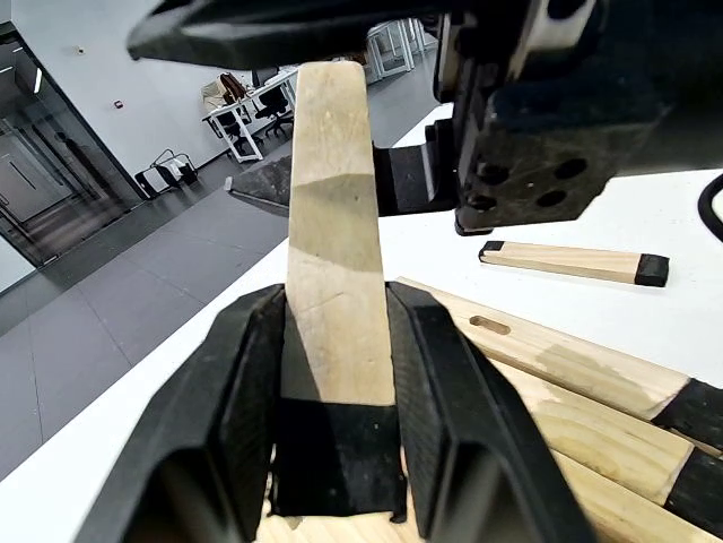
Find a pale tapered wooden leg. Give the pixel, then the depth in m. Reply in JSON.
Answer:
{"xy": [330, 170], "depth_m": 0.116}

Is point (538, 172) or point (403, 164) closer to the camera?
point (538, 172)

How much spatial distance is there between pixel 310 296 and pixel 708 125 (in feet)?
0.35

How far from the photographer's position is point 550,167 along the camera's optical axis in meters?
0.07

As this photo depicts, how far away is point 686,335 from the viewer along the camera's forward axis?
0.23 m

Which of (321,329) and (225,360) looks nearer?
(225,360)

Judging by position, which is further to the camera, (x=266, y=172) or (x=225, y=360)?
(x=266, y=172)

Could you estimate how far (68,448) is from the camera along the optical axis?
1.265 feet

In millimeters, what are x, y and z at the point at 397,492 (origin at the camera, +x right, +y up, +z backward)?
(9, -47, -79)

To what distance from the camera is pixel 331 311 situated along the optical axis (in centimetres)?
9.3

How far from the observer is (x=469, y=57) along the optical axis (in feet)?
0.25

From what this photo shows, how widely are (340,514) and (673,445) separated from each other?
19.5 cm

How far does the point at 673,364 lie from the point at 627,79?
0.23m

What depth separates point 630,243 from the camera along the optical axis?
12.41 inches

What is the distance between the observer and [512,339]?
0.27 meters

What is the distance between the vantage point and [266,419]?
0.07 metres

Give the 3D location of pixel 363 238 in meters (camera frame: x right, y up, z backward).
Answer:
(0.002, 0.014, -0.103)

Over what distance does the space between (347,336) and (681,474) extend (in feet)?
0.63
